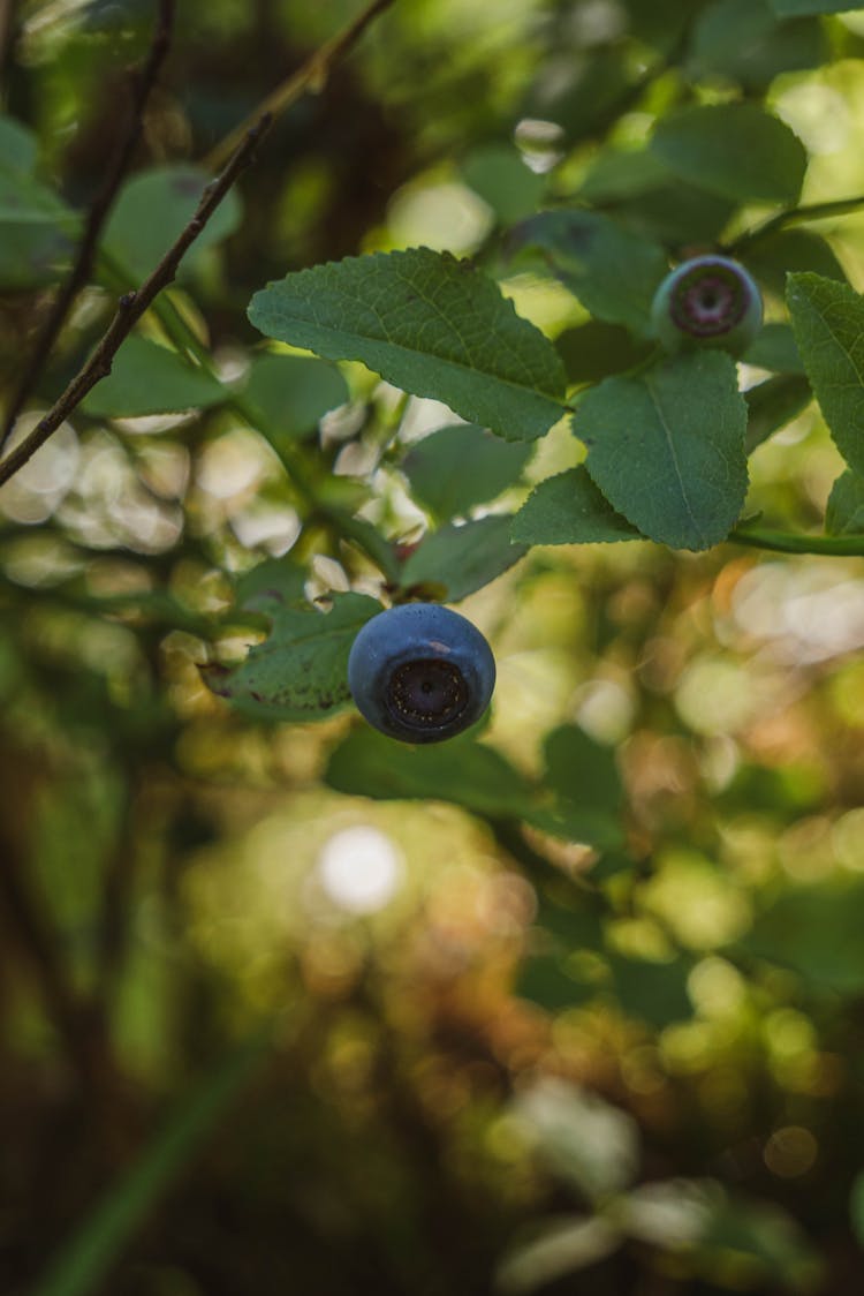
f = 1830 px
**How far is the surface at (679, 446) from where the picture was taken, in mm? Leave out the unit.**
105

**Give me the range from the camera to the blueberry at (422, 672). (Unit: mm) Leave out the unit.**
105

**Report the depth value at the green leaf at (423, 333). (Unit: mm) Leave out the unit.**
107

